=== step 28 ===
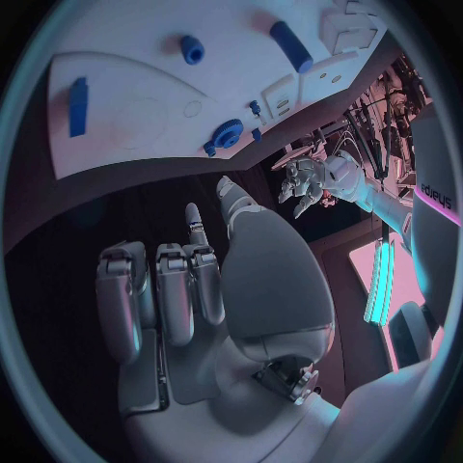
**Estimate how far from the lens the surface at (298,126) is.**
I'd estimate 37.3 cm.

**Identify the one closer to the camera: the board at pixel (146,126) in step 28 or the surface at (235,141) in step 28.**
The board at pixel (146,126) in step 28 is in front.

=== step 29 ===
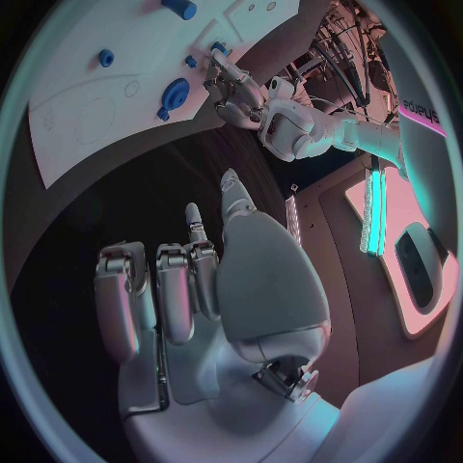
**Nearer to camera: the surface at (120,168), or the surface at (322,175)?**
Looks like the surface at (120,168).

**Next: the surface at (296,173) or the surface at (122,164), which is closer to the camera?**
The closer one is the surface at (122,164).

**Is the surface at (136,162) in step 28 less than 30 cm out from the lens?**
yes

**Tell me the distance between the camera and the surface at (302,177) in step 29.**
I'd say 226.4 cm.

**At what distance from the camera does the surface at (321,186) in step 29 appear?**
About 204.5 cm from the camera.

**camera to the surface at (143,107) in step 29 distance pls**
I'd estimate 15.6 cm.

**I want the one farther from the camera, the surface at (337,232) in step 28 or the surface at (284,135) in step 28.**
It would be the surface at (337,232) in step 28.

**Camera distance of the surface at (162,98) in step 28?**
I'd say 8.8 cm.

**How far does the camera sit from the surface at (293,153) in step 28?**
Around 134.1 cm.

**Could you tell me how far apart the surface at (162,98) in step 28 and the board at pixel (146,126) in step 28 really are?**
Roughly 3.4 cm in a straight line.

